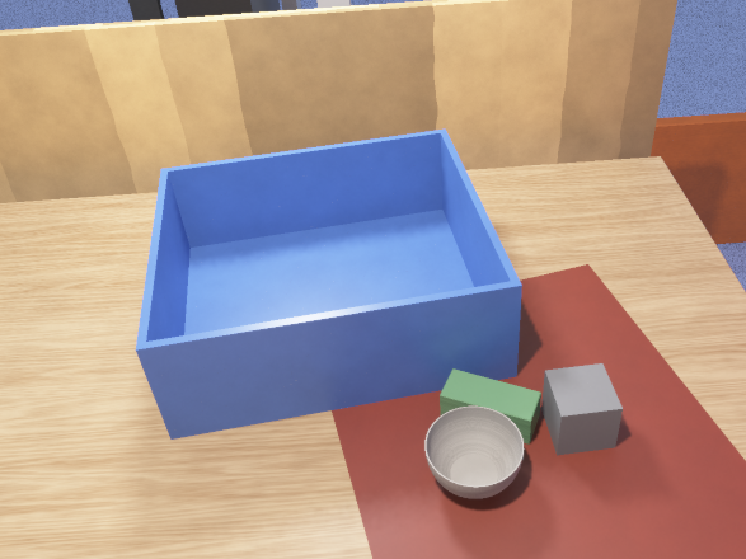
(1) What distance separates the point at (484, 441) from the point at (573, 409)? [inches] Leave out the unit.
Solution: 3.4
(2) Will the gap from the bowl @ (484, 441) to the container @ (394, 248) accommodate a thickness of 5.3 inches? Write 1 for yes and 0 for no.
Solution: 0
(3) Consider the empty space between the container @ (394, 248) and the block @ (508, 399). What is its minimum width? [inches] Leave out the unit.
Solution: 0.2
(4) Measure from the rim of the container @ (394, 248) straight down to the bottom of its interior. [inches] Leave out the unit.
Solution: 4.4
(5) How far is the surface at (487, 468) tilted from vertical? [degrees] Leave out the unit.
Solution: 89
